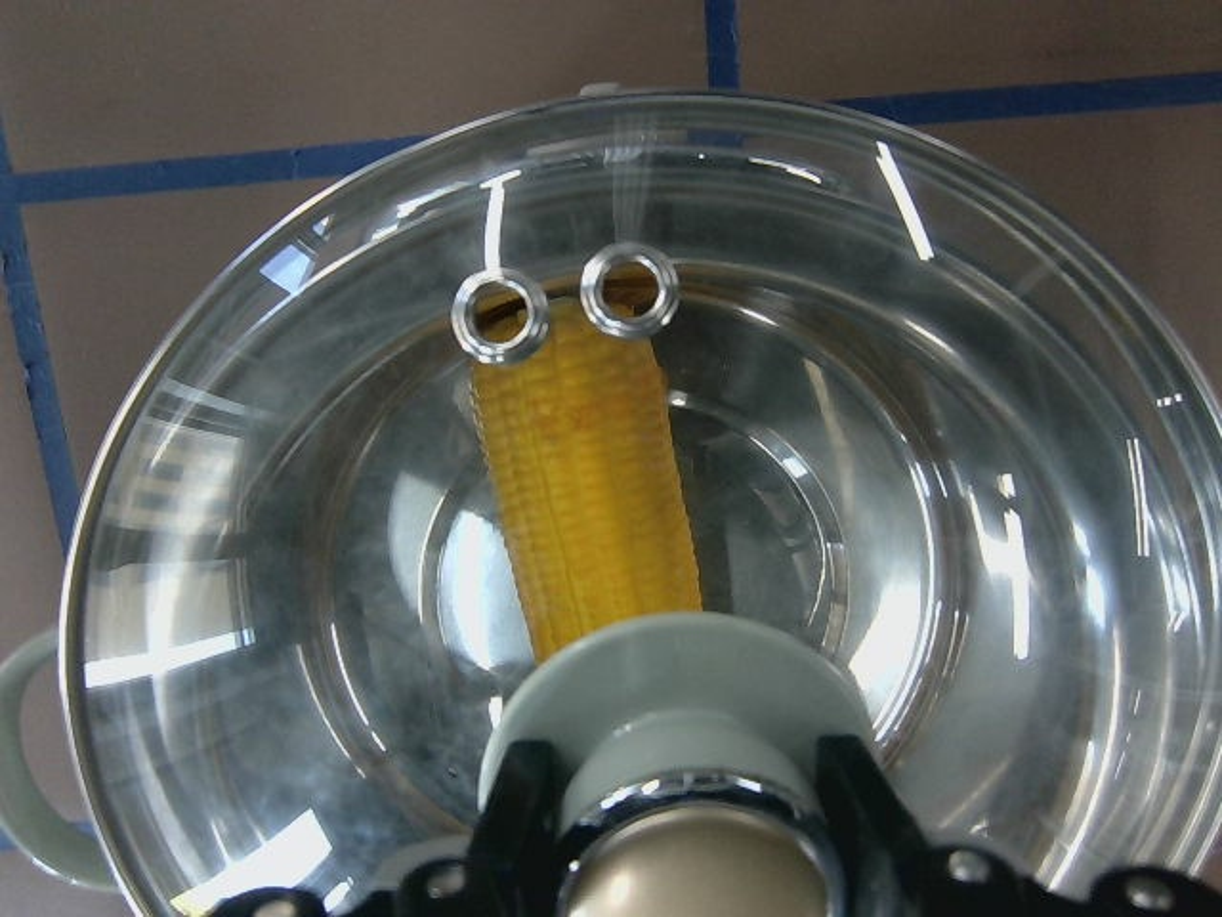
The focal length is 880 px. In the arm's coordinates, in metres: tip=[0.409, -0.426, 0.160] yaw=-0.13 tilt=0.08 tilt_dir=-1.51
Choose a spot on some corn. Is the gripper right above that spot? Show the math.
Corn: at (583, 497)
Spot straight below the gripper: (643, 545)
Gap right in the picture ~ -0.018 m
Gap up in the picture ~ 0.039 m
Picture right, in the arm's axes = (cos(yaw), sin(yaw)) = (cos(-0.13), sin(-0.13)) = (0.992, -0.130)
Picture up, in the arm's axes = (-sin(yaw), cos(yaw)) = (0.130, 0.992)
Move = gap right * picture right + gap up * picture up = -0.018 * (0.992, -0.130) + 0.039 * (0.130, 0.992) = (-0.013, 0.041) m
Goal = tip + move = (0.409, -0.426) + (-0.013, 0.041) = (0.396, -0.385) m
Length of the move = sqrt((-0.013)**2 + 0.041**2) = 0.043 m
Lined up (within 0.02 m)? 0.043 >= 0.02, so no
